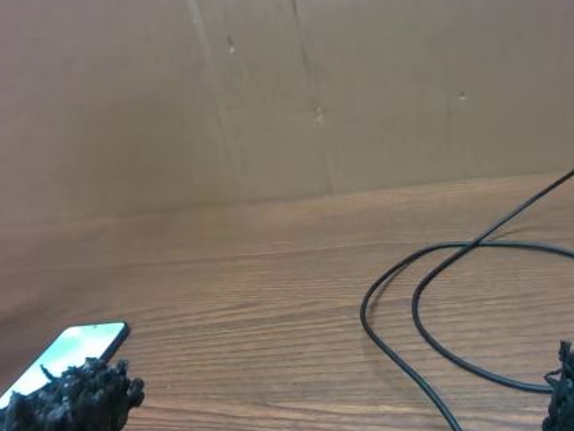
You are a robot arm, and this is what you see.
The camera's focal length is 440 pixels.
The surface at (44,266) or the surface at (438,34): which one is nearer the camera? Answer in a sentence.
The surface at (438,34) is in front.
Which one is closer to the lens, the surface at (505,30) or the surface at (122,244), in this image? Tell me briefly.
Closer: the surface at (505,30)
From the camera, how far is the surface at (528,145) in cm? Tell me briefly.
Close to 54.4cm.
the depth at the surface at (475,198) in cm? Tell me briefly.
53.7cm.
